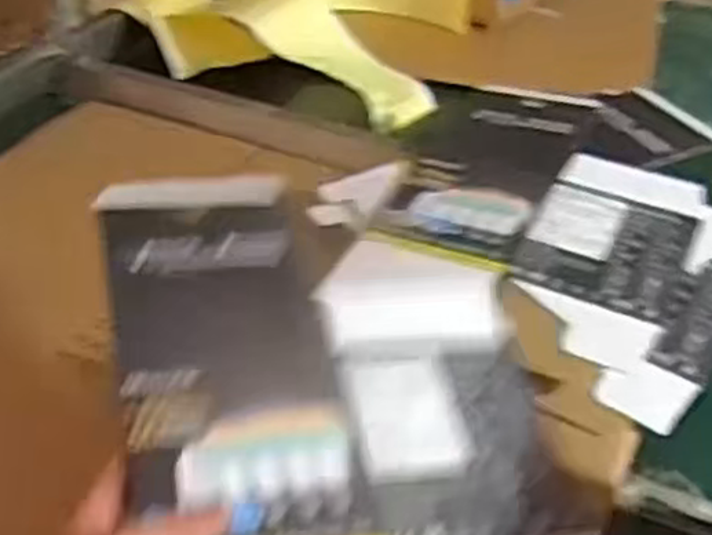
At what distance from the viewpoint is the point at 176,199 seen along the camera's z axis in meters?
0.61

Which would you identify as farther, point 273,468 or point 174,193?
point 174,193

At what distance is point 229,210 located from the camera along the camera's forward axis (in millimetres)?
619

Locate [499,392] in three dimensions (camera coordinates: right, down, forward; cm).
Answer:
(8.2, 7.2, 56.5)

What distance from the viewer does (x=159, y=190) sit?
613 millimetres

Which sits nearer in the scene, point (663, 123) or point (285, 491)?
point (285, 491)

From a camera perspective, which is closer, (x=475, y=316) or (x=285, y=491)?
(x=285, y=491)

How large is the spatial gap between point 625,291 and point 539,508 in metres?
0.23

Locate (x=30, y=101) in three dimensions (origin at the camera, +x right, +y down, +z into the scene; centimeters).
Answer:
(-34.0, -17.4, 101.5)

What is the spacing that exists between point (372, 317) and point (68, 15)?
612 millimetres

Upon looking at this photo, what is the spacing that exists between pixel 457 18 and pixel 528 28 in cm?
13.2

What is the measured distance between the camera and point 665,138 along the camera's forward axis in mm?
890

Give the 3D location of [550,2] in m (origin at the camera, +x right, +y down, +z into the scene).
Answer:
(0.260, -0.355, 1.307)

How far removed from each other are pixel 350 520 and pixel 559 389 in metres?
0.22

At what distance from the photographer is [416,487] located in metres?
0.51

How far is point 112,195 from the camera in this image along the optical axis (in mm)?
593

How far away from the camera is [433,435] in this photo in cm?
53.4

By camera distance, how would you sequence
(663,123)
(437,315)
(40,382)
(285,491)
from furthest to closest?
(663,123)
(40,382)
(437,315)
(285,491)

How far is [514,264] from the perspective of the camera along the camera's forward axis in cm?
73.3

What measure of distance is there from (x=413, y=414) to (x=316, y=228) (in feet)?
1.01

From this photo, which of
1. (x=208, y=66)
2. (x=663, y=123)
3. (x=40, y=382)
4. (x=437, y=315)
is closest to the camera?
(x=437, y=315)

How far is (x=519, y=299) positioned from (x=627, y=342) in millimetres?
79

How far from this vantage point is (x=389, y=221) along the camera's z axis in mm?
798
